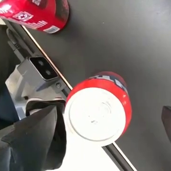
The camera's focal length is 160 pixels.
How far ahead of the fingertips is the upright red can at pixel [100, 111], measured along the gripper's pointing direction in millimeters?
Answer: Still 15 millimeters.
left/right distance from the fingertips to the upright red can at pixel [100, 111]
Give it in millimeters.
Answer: Approximately 7 millimeters left.
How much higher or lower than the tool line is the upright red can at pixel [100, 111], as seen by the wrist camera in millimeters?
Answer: 9 millimeters down in the wrist view.
